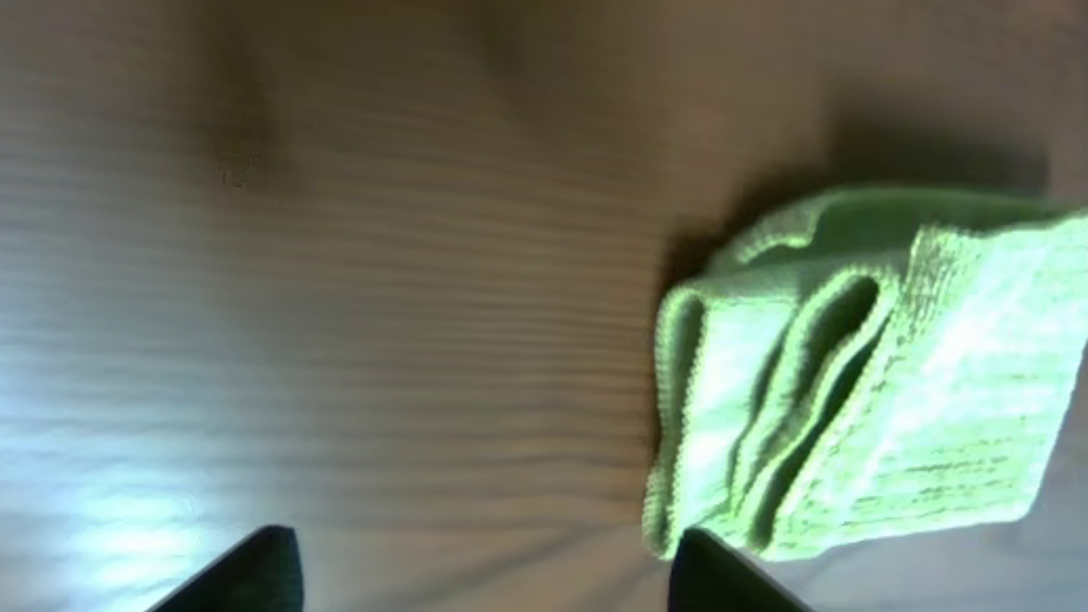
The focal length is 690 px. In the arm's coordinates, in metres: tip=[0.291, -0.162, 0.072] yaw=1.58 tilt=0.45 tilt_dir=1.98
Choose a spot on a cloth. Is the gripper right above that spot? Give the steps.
Cloth: at (874, 337)
Where the gripper would land: (336, 370)
Error right in the image ≈ 0.140 m
Error up in the image ≈ 0.003 m
Image right, in the arm's axes = (cos(yaw), sin(yaw)) = (cos(1.58), sin(1.58)) = (-0.009, 1.000)
Image up, in the arm's axes = (-sin(yaw), cos(yaw)) = (-1.000, -0.009)
Move = error right · image right + error up · image up = 0.140 · (-0.009, 1.000) + 0.003 · (-1.000, -0.009) = (-0.004, 0.140) m
New position = tip + move = (0.291, -0.162) + (-0.004, 0.140) = (0.287, -0.022) m
Distance to move = √((-0.004)² + 0.140²) = 0.140 m
Lined up (within 0.02 m)? 0.140 ≥ 0.02, so no
